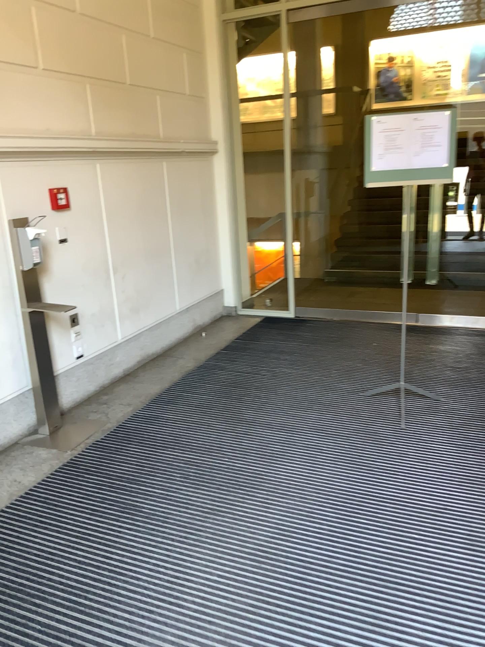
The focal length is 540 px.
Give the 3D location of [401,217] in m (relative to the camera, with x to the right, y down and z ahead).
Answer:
(0.96, -0.60, 3.25)

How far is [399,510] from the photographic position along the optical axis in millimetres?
2469

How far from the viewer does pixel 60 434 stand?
11.0ft

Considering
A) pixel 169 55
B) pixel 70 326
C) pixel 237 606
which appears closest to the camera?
pixel 237 606

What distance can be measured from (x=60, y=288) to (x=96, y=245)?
46 centimetres

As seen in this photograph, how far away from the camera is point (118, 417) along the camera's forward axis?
11.7ft

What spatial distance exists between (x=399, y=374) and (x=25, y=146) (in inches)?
104

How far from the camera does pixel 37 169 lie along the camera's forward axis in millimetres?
3311

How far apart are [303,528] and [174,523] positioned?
586 millimetres

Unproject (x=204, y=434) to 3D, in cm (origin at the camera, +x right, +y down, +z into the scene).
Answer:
(-22, 72, 328)

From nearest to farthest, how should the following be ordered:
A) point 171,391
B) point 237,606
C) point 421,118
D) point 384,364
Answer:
point 237,606 < point 421,118 < point 171,391 < point 384,364

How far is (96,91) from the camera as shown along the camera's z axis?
12.3 feet

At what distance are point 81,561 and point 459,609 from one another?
4.87ft

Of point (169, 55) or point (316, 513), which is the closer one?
point (316, 513)

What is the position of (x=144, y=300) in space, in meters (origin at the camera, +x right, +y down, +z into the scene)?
(-0.81, -0.13, 4.46)

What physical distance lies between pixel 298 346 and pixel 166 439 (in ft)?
5.88

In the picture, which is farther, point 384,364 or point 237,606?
point 384,364

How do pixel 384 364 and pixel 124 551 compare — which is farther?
pixel 384 364

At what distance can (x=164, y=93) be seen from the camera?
4559 mm

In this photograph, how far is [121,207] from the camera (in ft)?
13.4

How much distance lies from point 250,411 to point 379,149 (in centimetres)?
181

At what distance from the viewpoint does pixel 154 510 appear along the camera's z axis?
8.43ft

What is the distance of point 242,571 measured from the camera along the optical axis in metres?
2.16
